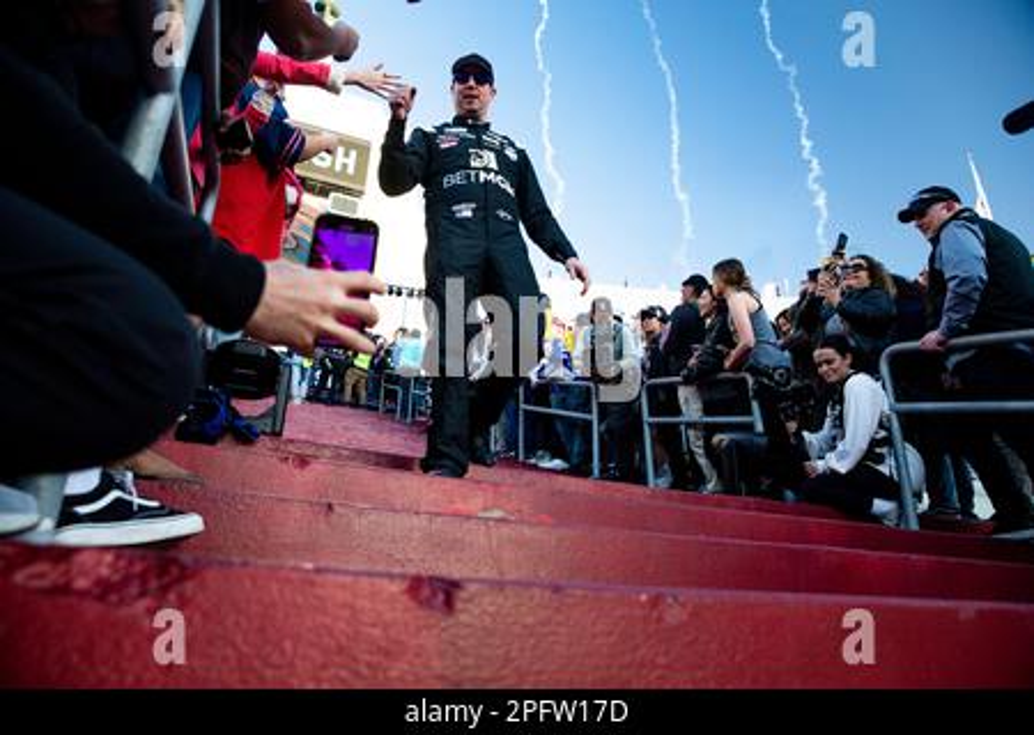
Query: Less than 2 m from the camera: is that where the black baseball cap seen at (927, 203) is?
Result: nope
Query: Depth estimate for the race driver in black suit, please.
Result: 2.76 m
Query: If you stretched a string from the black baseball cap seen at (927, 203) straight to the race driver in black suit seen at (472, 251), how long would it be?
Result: 2.16 m
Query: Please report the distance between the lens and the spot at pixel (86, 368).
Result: 0.90 m
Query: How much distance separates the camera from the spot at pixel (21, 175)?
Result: 0.94 m
